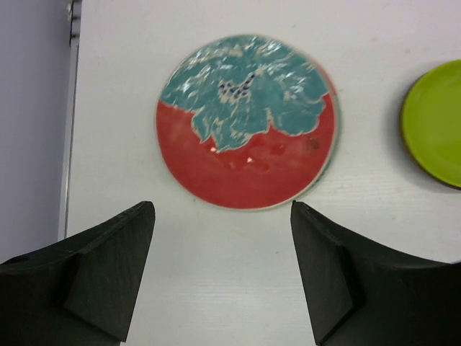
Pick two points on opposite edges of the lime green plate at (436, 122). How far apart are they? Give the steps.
Physical size ≈ 12.1 cm
Edge pixels: (430, 71), (430, 174)
Apparent size = 174 - 71 = 103 px
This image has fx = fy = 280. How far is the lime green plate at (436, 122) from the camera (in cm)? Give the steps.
Depth = focal length × physical size / apparent size = 280 × 12.1 / 103 = 32.9 cm
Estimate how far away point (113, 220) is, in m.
0.113
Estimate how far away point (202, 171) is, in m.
0.339
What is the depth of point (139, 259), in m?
0.127
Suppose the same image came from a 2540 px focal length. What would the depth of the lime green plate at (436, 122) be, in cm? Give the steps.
Depth = focal length × physical size / apparent size = 2540 × 12.1 / 103 = 298.4 cm
